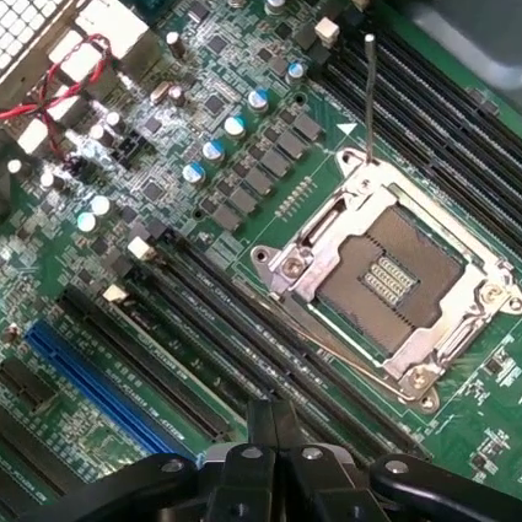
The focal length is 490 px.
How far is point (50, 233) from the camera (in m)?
0.213
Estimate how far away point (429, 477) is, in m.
0.095
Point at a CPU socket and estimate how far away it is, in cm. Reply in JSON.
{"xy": [385, 258], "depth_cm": 20.6}
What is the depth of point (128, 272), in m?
0.192
